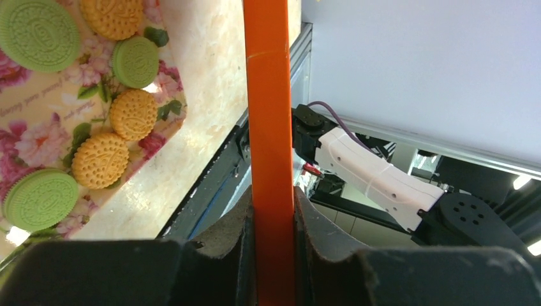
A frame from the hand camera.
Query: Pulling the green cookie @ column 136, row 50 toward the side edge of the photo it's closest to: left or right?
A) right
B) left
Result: B
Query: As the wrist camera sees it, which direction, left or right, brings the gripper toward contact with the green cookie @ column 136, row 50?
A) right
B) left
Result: B
